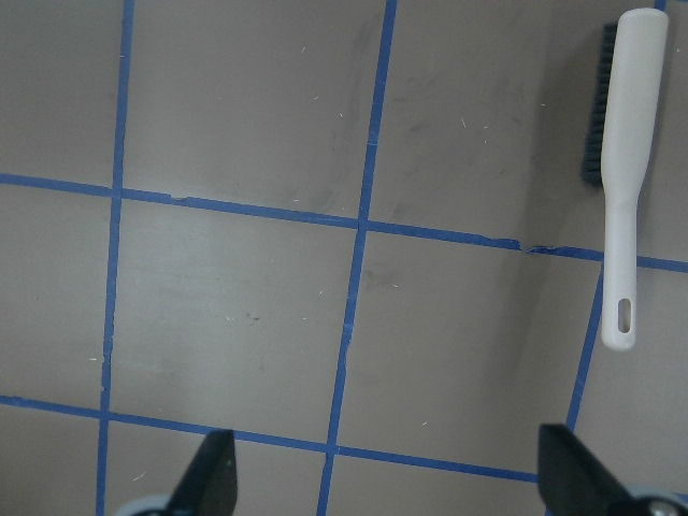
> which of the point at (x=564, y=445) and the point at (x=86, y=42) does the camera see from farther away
point at (x=86, y=42)
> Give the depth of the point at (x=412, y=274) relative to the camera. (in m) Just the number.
0.491
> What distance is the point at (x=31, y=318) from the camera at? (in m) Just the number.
0.519
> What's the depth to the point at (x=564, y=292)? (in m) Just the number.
0.486
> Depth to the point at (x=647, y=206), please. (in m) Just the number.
0.468
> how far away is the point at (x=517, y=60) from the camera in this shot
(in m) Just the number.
0.452
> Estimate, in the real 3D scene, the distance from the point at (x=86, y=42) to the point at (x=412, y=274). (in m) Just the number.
0.380
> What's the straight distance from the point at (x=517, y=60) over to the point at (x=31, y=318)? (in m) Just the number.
0.545
